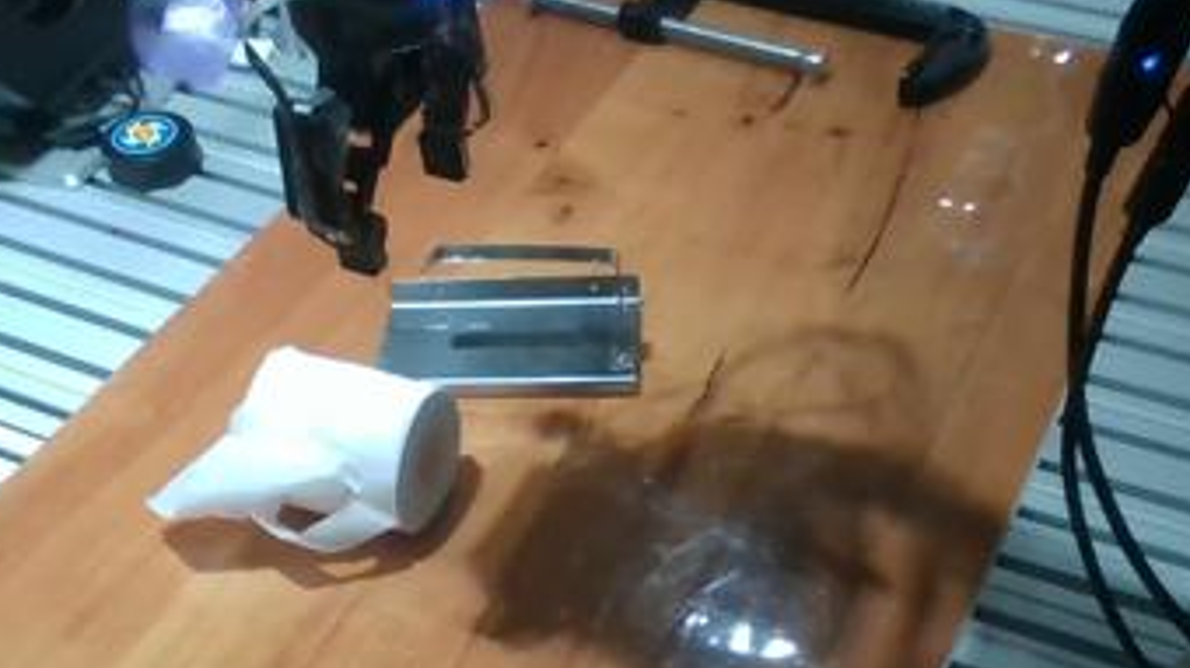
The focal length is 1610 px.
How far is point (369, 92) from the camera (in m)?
0.752
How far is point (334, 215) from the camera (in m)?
0.755
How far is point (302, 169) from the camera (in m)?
0.744
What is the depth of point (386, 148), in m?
0.770
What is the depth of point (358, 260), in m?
0.797
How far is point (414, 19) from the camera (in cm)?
72.5
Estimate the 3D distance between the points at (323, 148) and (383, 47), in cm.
5.3
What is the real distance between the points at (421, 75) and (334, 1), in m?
0.075
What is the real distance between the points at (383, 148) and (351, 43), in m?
0.057
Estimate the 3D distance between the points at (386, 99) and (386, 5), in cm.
5.4
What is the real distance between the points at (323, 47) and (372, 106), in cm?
3.8
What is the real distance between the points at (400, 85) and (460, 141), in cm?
8.8
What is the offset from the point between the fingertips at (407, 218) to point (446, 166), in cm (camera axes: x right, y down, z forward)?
1.8, -3.2, 2.1
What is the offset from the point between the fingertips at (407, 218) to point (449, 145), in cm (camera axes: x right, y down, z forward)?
2.1, -4.1, 0.9
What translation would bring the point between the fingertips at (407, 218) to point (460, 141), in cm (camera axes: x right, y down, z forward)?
2.7, -4.1, 0.4
